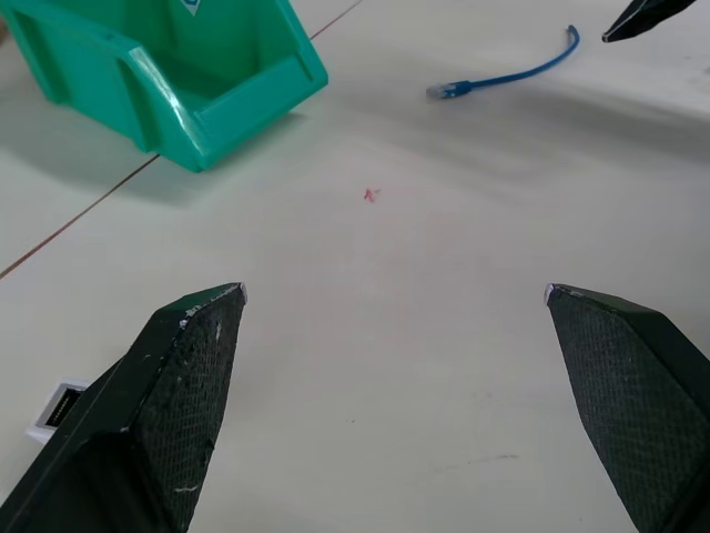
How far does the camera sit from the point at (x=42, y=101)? Approx. 304 millimeters.
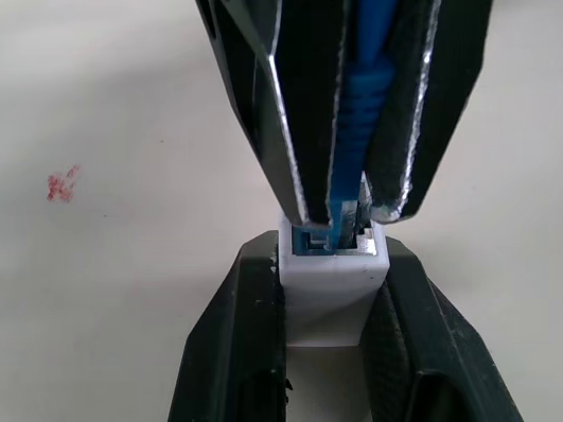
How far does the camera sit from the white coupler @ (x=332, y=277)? Approx. 72 millimeters.
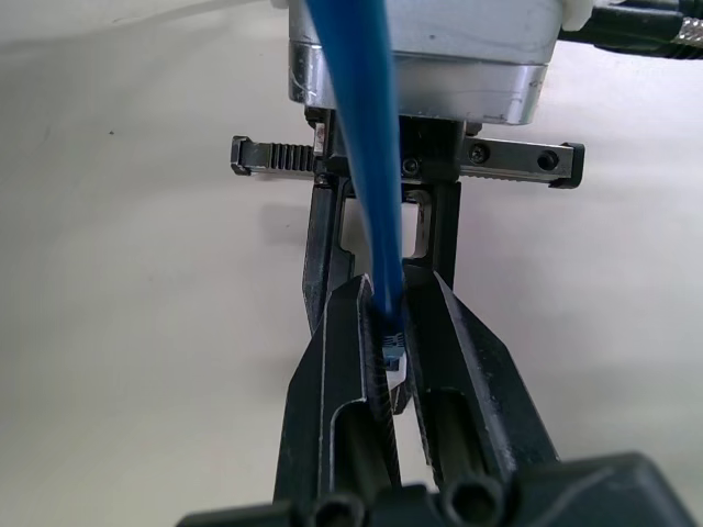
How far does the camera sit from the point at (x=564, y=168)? Approx. 126 millimeters.
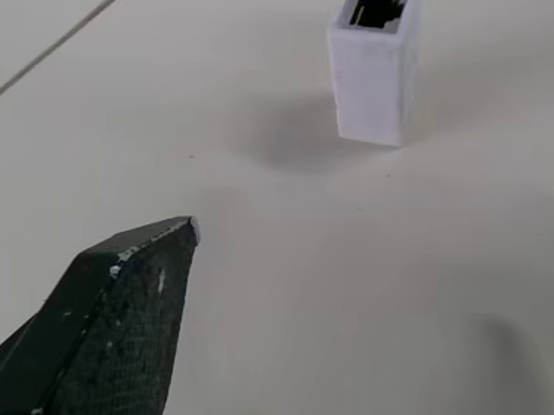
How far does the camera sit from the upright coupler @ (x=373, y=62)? Approx. 123 millimeters.
